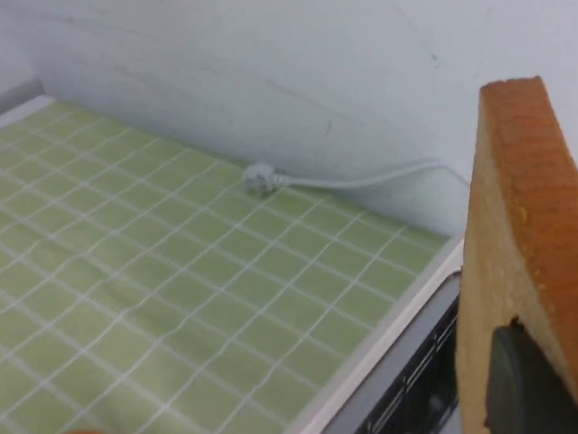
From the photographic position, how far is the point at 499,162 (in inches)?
4.34

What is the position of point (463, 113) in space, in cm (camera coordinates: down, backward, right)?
(-8.6, -48.0, 14.5)

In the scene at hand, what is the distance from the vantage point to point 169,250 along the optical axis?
0.608 metres

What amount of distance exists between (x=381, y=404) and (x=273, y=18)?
38.6cm

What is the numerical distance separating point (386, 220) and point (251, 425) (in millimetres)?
267

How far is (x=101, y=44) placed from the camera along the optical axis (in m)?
0.746

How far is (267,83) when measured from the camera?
23.74 inches

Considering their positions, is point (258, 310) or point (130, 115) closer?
point (258, 310)

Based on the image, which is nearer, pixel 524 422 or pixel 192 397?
pixel 524 422

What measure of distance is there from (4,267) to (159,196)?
173 millimetres

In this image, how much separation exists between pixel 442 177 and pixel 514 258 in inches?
17.93

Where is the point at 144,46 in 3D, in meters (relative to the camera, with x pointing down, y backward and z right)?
(-0.197, -0.692, -0.166)

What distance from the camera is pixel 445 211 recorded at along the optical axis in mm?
563

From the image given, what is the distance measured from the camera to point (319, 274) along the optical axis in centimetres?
56.4

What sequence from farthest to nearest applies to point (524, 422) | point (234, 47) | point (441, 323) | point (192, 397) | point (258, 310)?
point (234, 47)
point (258, 310)
point (192, 397)
point (441, 323)
point (524, 422)

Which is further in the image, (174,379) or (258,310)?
(258,310)

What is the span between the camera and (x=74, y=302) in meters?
0.563

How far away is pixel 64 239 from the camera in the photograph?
636 mm

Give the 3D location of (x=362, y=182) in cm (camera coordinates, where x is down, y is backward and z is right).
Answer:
(-3.7, -60.3, 7.7)

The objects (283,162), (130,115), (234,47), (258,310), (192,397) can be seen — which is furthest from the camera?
(130,115)

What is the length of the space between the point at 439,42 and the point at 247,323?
0.288 metres

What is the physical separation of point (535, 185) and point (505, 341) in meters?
0.028

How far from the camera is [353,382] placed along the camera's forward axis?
0.277 meters
